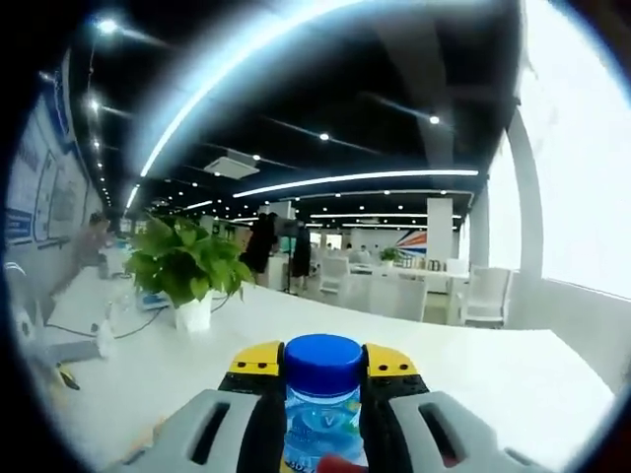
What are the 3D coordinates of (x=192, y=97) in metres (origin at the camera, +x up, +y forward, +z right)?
(1.630, 1.550, -1.467)

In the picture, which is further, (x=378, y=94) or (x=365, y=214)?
(x=365, y=214)

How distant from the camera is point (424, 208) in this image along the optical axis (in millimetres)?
4766

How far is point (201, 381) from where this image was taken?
0.944ft

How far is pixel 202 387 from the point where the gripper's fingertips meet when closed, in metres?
0.35

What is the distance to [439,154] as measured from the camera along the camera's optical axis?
310.1 centimetres

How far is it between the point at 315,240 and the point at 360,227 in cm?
113.0

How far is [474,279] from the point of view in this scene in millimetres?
1501

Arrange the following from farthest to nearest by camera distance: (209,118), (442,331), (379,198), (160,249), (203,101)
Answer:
(379,198) > (209,118) > (203,101) > (442,331) > (160,249)

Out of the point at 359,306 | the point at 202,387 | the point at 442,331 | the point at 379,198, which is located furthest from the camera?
the point at 379,198

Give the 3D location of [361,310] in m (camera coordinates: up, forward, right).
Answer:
(-0.335, 0.982, 0.182)

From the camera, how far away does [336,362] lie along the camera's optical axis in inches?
3.17

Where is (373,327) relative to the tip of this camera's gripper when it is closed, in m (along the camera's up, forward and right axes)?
(-0.259, 0.589, 0.170)

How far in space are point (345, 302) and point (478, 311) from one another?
1405mm

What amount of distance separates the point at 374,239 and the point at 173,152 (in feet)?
16.14

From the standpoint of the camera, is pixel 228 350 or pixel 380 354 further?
pixel 228 350

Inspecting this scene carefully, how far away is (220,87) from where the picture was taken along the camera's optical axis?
6.124 feet

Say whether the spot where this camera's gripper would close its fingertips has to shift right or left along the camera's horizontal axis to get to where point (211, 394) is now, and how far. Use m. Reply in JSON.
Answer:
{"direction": "left", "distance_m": 0.051}

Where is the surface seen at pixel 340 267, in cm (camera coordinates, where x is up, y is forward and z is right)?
(-33.5, 283.3, 22.2)

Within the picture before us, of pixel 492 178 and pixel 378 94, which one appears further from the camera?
pixel 492 178

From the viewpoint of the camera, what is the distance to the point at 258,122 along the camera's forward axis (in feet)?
8.82

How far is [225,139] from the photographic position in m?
3.00

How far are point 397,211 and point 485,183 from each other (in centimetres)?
233.7

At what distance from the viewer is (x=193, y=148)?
3.08 metres

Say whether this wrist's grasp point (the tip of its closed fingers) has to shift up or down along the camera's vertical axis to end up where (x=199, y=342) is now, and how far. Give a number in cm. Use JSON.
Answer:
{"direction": "down", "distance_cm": 21.2}

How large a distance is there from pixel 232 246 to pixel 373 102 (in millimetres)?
2690

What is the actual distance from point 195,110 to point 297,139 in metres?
1.75
